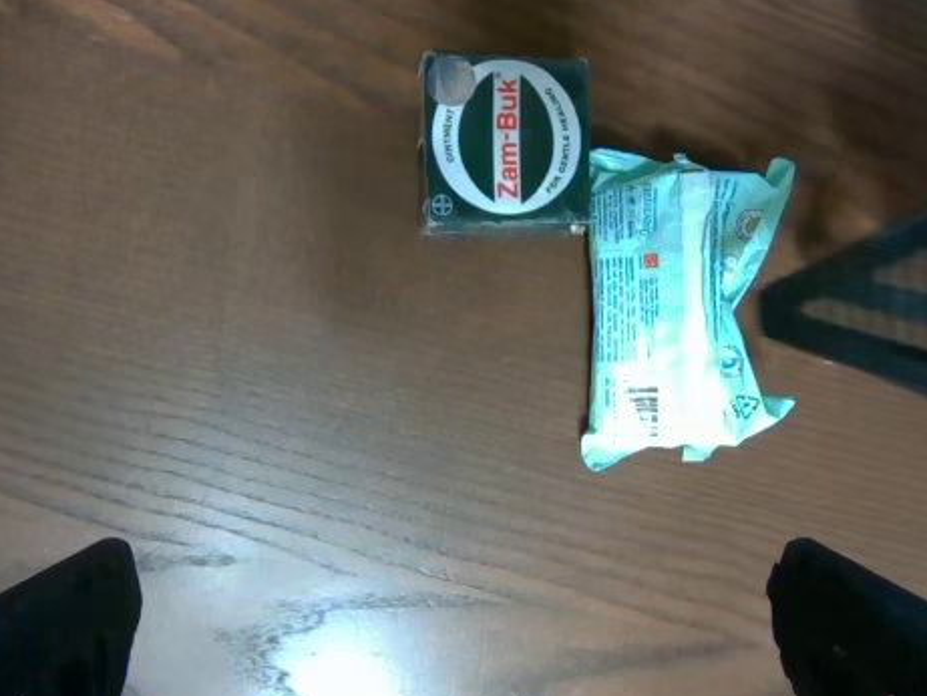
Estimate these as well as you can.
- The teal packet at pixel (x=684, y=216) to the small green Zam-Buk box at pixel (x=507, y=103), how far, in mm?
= 79
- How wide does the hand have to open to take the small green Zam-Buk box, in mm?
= 62
